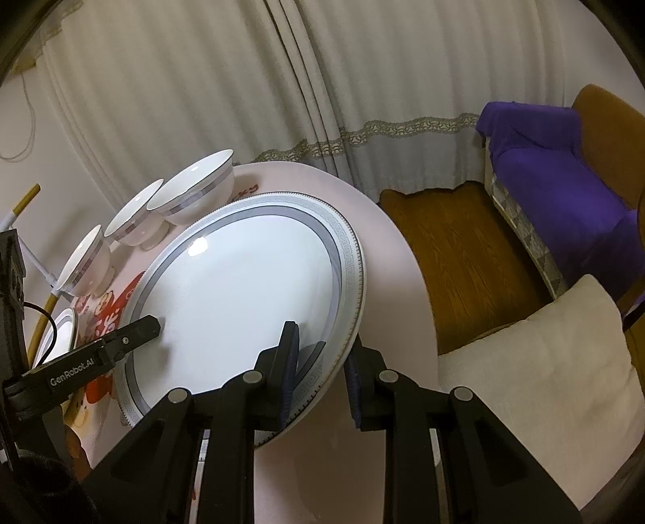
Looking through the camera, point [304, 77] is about 75 cm away.
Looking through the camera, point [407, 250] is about 16 cm away.
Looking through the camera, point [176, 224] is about 23 cm away.
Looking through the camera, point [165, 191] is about 25 cm away.
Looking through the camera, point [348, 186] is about 23 cm away.
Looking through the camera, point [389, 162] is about 106 cm away.
